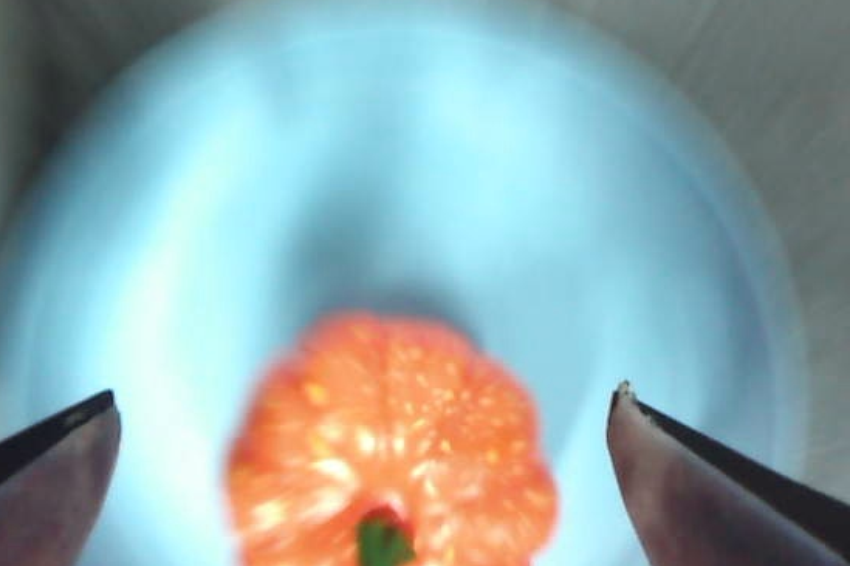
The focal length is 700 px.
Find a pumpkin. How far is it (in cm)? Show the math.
Location: (394, 478)
Endpoints: (226, 464), (556, 493)
Span in the image = √((556 − 226)² + (493 − 464)²) = 331 px
Actual span ≈ 7.1 cm
Depth = focal length × actual span ÷ span in the image = 700 × 7.1 ÷ 331 = 15.0 cm
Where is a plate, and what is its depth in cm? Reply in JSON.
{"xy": [387, 136], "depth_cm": 20.0}
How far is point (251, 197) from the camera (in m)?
0.20
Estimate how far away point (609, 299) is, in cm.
19.8
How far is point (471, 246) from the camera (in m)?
0.20
